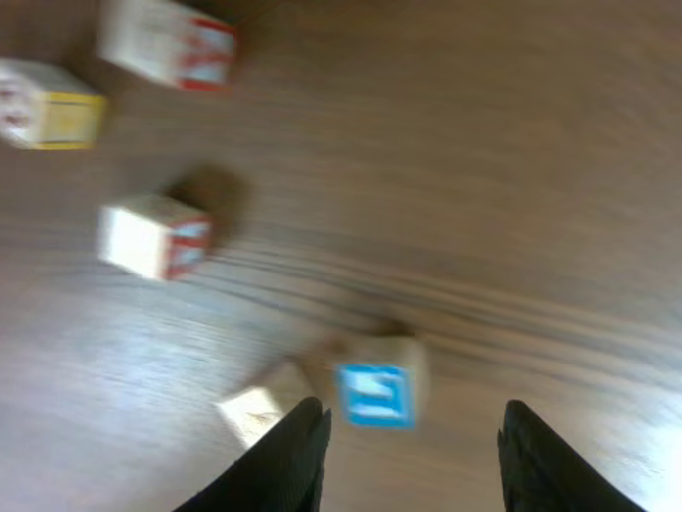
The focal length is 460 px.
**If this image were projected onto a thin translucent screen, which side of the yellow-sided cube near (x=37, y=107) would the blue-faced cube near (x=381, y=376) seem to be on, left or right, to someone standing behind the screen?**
left

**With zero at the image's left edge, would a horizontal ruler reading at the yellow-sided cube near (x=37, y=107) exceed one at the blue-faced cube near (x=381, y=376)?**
no

